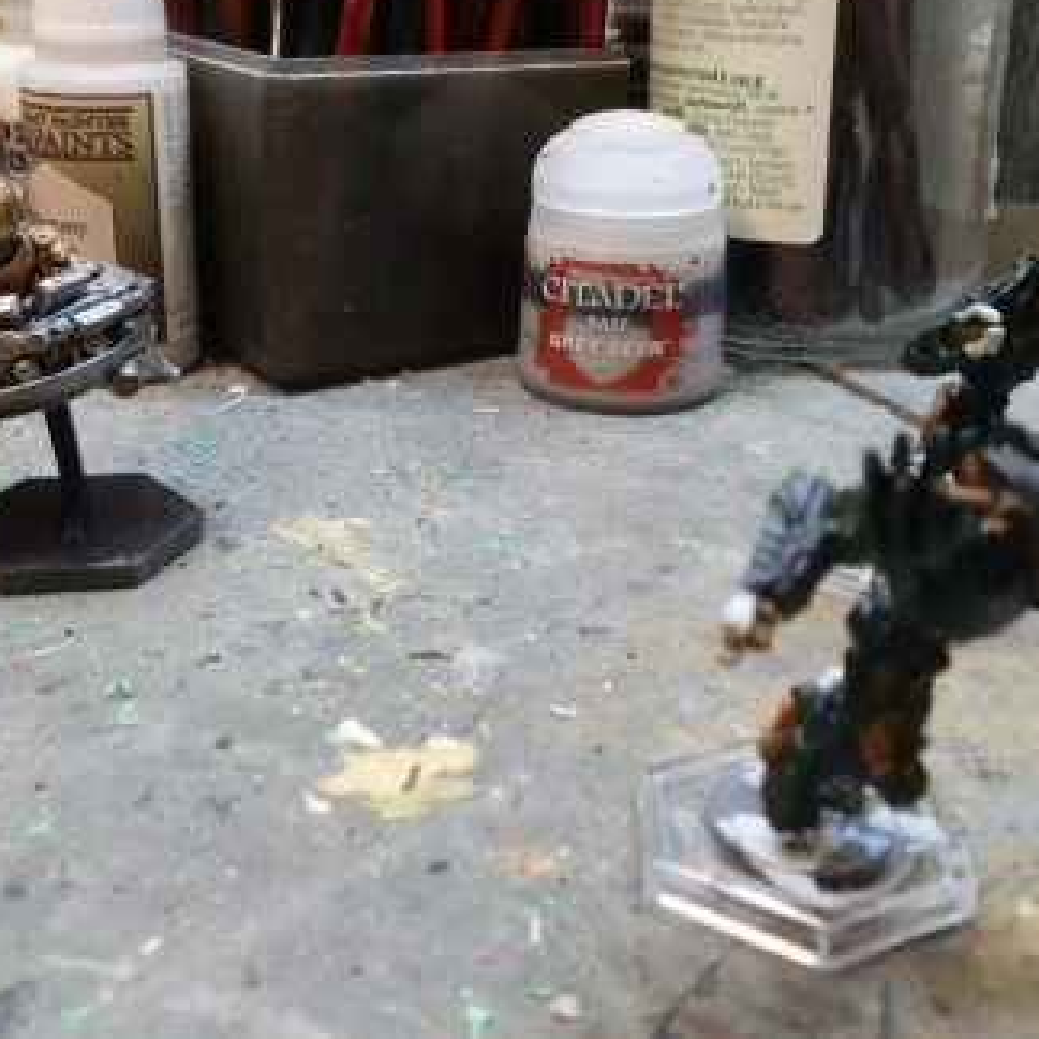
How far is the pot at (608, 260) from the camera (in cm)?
21.5
